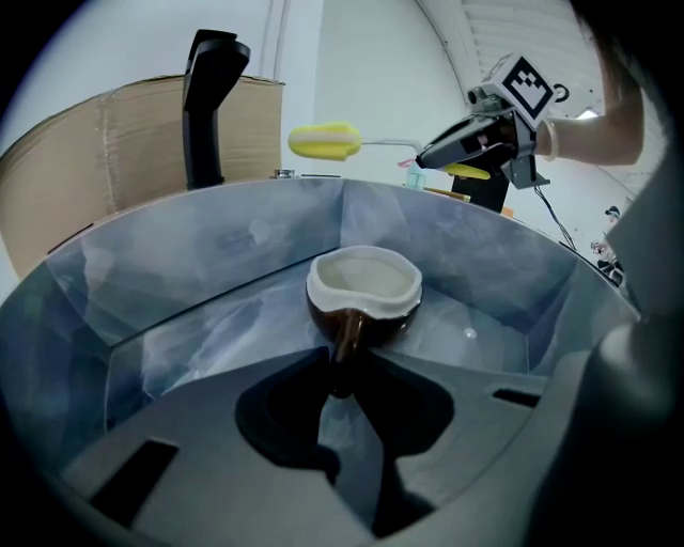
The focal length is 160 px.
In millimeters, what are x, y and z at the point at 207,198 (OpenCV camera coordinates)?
(-137, -75, 130)

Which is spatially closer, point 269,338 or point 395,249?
point 269,338

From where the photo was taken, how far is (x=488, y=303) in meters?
0.165

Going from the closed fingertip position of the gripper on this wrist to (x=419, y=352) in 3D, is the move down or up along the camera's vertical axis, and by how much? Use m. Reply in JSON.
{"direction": "down", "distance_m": 0.023}

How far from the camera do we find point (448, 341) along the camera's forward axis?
142 millimetres

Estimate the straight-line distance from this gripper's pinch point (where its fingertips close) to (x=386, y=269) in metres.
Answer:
0.078

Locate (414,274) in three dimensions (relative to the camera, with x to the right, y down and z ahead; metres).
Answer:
(0.064, 0.003, 0.134)

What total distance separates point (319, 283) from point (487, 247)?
191mm

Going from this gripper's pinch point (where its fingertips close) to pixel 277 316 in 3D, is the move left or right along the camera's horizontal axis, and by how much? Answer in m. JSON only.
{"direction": "left", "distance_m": 0.078}

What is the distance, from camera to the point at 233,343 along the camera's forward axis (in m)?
0.133

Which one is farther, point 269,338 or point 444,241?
point 444,241

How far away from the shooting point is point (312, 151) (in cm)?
17.3

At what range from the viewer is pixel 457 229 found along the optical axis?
0.541 ft

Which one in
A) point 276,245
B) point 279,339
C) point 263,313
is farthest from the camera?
point 276,245

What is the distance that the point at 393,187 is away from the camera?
20.1 cm

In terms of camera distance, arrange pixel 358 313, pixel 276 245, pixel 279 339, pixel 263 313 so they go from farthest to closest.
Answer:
pixel 276 245 > pixel 263 313 > pixel 279 339 > pixel 358 313

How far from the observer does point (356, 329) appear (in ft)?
0.327

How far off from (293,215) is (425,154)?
19.5cm

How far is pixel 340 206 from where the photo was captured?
0.899ft

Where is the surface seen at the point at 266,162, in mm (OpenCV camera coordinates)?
(-145, -212, 265)

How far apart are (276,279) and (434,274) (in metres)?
0.228

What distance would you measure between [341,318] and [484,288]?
0.626ft

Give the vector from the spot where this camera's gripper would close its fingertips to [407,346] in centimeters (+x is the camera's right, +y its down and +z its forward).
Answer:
(5.6, 1.9, 2.9)

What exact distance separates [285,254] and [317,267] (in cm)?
12.4

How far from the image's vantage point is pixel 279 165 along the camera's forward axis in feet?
0.938

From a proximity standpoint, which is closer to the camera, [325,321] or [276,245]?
[325,321]
